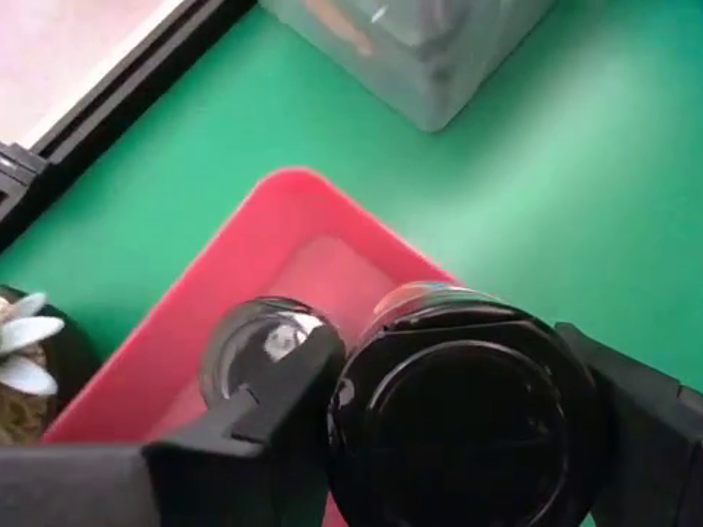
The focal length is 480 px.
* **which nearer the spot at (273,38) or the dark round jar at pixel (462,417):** the dark round jar at pixel (462,417)
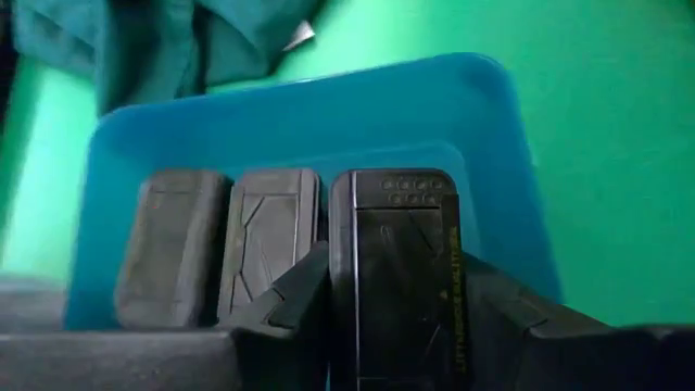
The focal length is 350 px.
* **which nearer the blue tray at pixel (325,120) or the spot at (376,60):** the blue tray at pixel (325,120)
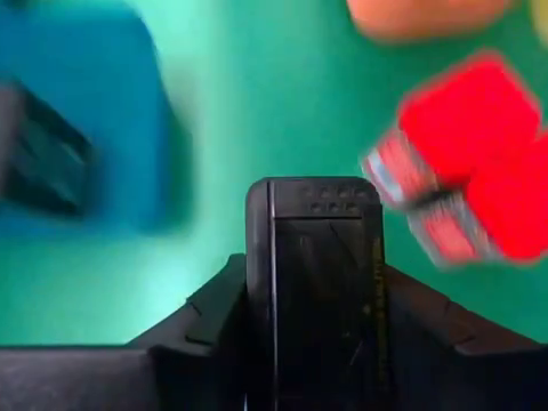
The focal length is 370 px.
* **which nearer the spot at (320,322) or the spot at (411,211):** the spot at (320,322)
